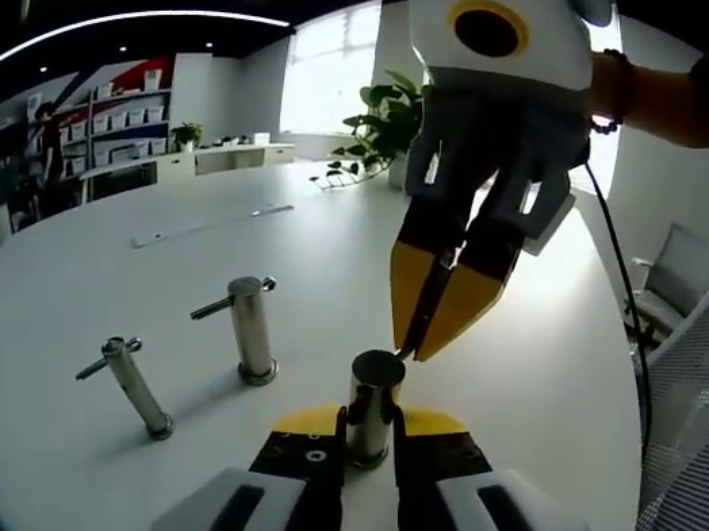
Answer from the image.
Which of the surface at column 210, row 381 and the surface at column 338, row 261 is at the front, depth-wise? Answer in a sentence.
It's the surface at column 210, row 381.
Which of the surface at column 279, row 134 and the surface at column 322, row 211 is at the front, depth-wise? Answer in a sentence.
It's the surface at column 322, row 211.
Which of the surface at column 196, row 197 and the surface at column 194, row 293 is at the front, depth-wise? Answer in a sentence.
It's the surface at column 194, row 293.
